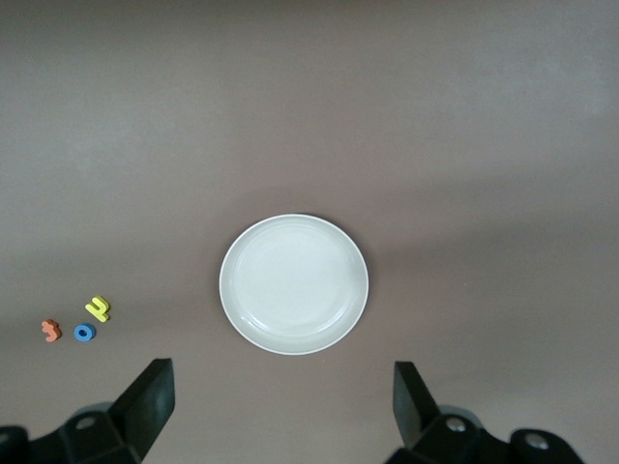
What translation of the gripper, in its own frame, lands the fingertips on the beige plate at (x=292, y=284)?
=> 13 millimetres to the left, 52 millimetres down and 351 millimetres forward.
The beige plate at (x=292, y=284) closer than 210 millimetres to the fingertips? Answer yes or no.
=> No.
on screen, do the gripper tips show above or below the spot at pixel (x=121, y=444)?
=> Above.
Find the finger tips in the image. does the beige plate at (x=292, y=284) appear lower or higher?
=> Higher.
